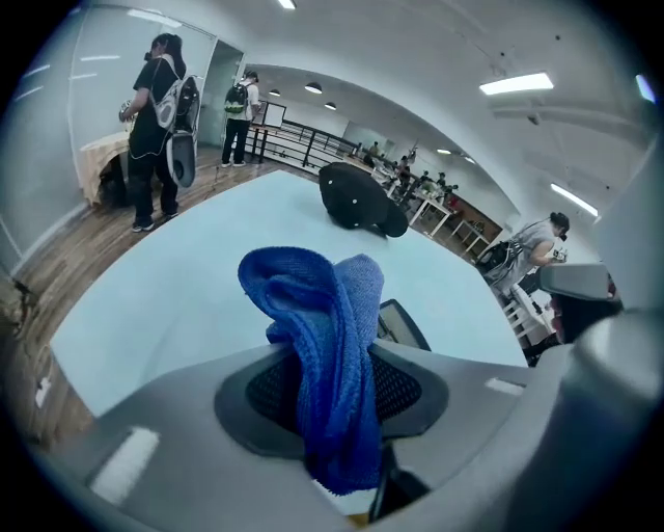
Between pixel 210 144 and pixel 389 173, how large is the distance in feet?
13.375

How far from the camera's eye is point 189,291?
0.502ft

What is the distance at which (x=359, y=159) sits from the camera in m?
2.377

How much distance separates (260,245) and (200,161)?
3.349 metres

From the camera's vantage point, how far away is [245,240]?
0.811 feet

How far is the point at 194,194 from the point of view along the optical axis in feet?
4.570

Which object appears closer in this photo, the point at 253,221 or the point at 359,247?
the point at 253,221

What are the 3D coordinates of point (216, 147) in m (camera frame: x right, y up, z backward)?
(-2.765, 2.799, -2.760)

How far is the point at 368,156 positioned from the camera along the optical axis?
2.135 m

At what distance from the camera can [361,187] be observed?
12.88 inches

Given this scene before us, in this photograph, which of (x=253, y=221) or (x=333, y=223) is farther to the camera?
(x=333, y=223)

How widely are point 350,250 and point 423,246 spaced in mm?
391

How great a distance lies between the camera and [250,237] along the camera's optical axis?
0.256 metres

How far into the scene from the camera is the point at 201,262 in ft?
0.607

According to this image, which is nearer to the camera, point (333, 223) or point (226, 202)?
point (226, 202)

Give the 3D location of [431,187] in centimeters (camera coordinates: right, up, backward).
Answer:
(238.3, 178.8, -314.3)

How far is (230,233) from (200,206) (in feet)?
0.366

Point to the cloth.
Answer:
(327, 353)

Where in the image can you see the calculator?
[400,324]
